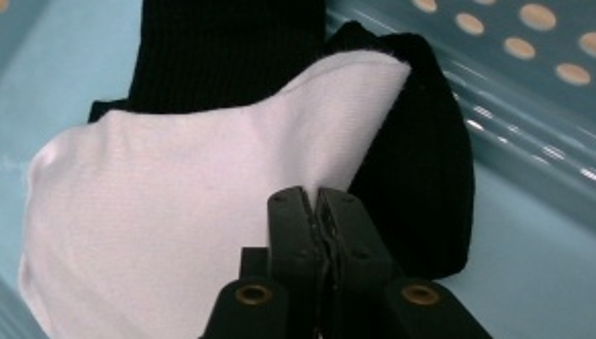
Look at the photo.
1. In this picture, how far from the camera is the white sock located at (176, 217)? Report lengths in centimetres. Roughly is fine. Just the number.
12
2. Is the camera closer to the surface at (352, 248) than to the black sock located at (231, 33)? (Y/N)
Y
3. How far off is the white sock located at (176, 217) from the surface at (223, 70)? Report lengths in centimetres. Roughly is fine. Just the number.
6
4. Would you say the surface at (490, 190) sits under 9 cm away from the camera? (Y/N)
N
